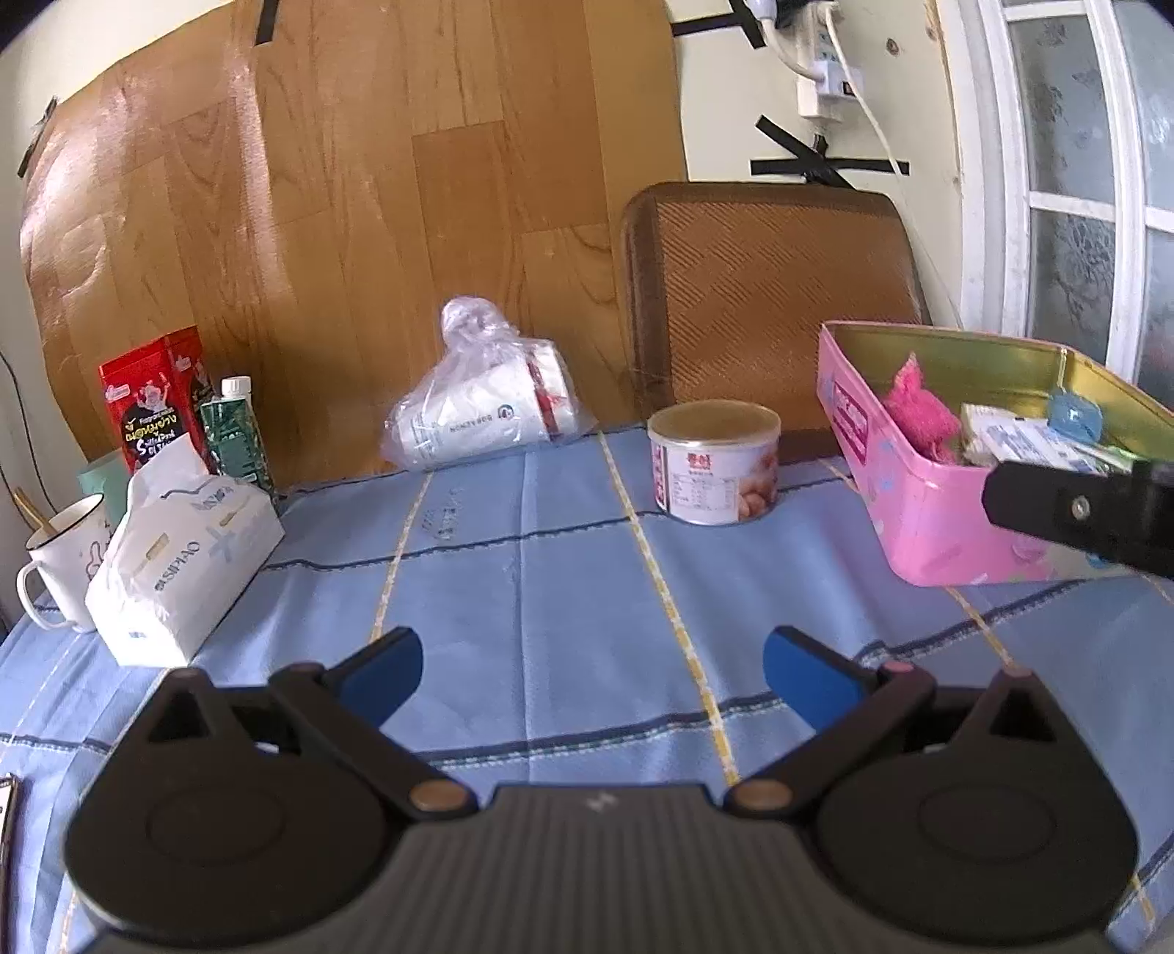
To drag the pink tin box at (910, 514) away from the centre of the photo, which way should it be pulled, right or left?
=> right
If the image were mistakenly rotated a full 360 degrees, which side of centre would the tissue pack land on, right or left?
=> left
